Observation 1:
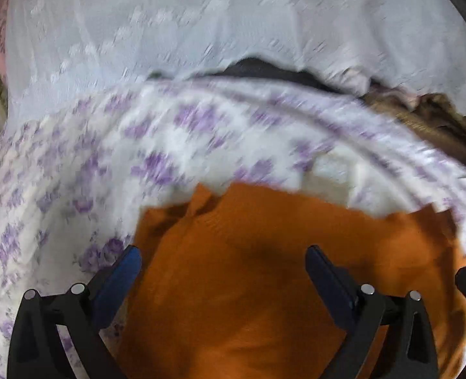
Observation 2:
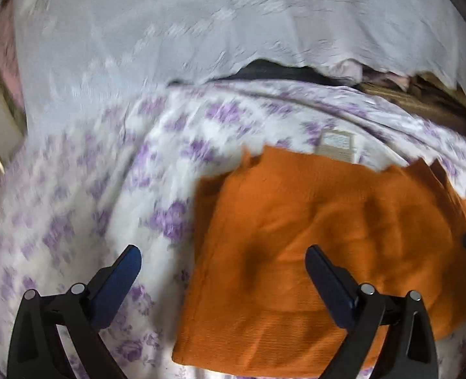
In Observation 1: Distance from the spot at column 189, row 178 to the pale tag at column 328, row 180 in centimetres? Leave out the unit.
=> 14
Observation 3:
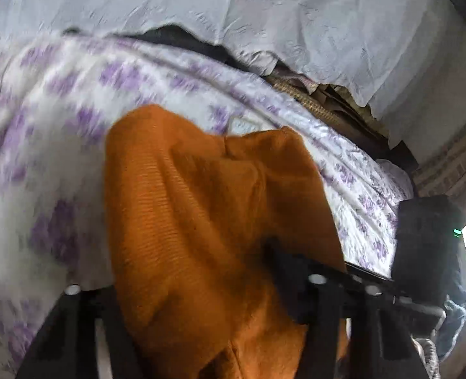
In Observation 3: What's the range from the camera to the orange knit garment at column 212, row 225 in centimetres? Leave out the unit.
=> 11
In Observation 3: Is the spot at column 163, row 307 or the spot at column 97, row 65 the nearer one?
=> spot at column 163, row 307
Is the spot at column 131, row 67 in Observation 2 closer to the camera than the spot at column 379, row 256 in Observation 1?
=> No
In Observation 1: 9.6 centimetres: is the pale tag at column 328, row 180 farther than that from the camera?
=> Yes
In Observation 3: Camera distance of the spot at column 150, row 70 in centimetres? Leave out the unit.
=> 22
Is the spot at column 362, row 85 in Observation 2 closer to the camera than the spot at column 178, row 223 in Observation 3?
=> No
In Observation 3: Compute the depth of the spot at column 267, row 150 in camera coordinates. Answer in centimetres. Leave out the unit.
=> 17
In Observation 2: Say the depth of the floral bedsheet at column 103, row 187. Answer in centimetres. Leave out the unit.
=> 23
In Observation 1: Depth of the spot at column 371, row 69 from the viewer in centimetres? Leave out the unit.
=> 27
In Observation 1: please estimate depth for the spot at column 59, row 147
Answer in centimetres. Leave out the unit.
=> 23
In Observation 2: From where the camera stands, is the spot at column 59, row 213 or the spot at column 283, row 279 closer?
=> spot at column 283, row 279
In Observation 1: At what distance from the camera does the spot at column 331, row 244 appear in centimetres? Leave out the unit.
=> 13
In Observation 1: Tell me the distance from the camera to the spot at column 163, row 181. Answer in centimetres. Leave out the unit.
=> 18
